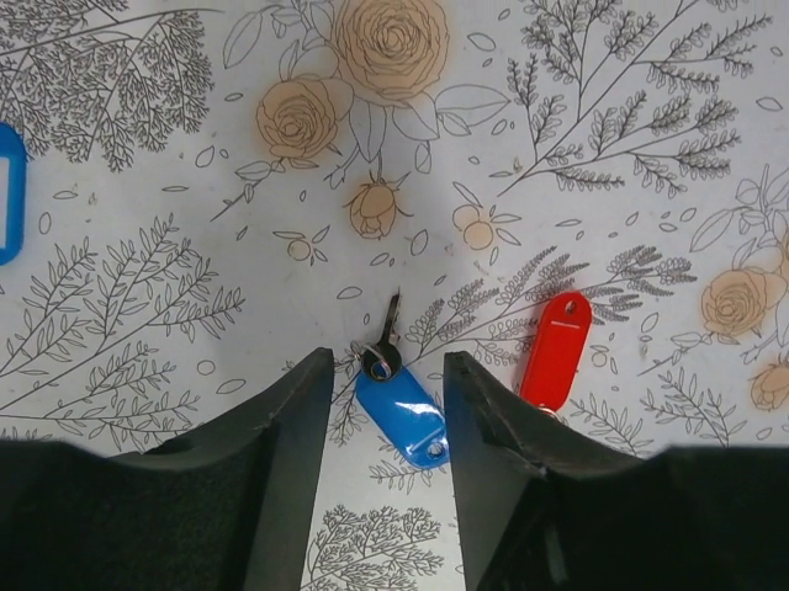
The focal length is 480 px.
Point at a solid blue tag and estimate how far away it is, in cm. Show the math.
Position in the image: (396, 403)
Opposite edges: (384, 432), (430, 396)
Size in the image = √((430 - 384)² + (432 - 396)²) = 58 px
Actual size ≈ 2.2 cm
Depth = focal length · actual size / size in the image = 480 · 2.2 / 58 = 18.2 cm
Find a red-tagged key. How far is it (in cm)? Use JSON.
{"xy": [565, 320], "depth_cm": 17.4}
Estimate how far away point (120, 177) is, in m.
0.161
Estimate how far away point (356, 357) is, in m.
0.177
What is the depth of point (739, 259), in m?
0.180
